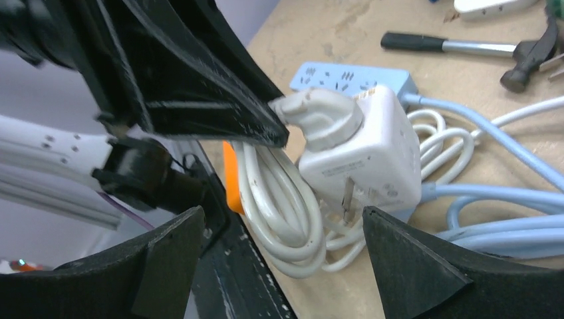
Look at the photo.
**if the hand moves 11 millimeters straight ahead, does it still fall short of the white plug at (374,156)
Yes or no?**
Yes

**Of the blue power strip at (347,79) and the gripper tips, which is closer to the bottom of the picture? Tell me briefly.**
The gripper tips are nearer the bottom of the picture than the blue power strip at (347,79).

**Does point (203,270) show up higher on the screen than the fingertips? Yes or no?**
No.

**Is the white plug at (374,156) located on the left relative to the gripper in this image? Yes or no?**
No

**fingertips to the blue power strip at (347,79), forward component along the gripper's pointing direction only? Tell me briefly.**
Roughly 194 millimeters.

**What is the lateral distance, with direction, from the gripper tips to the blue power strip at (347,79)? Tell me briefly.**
About 67 millimeters to the right, I think.

